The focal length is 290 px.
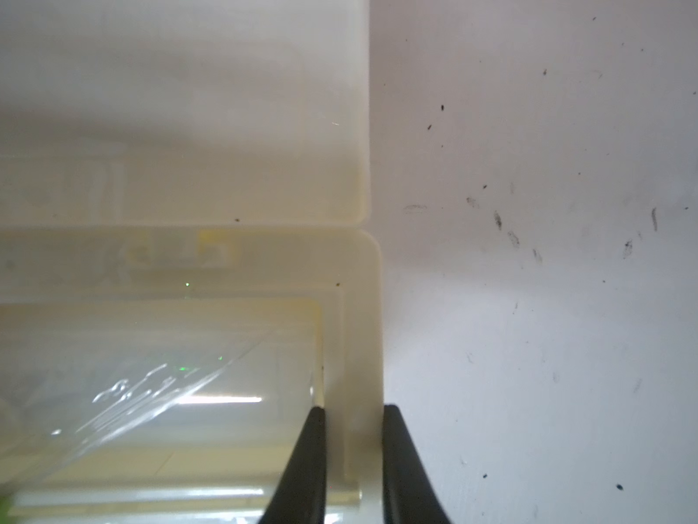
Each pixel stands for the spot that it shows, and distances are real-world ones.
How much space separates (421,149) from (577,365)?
15.5 cm

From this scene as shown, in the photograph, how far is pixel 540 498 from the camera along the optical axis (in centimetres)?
18.1

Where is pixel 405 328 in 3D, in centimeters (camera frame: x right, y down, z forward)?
(3.4, 3.6, 17.2)

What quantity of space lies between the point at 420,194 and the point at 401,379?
0.334 feet

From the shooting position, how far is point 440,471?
176mm

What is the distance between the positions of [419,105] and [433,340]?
0.422ft

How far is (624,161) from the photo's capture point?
0.179 m

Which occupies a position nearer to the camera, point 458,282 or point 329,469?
point 329,469

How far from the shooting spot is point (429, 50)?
0.170 m

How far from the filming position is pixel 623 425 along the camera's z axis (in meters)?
0.183

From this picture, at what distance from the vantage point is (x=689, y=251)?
0.183 meters

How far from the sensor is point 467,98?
0.566 feet

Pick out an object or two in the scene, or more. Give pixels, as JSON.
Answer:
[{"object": "box", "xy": [155, 181]}]

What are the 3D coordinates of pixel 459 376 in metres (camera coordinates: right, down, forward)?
(0.066, 0.063, 0.175)

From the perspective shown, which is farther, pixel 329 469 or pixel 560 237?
pixel 560 237

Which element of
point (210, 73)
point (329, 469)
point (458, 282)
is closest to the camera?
point (329, 469)

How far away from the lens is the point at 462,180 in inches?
6.81

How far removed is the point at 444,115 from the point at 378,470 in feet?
0.554
